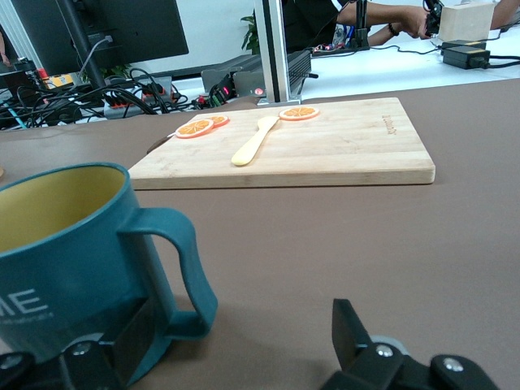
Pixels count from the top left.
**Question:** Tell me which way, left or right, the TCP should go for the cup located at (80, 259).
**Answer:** left

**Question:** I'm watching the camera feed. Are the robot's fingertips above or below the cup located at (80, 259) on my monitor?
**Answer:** below

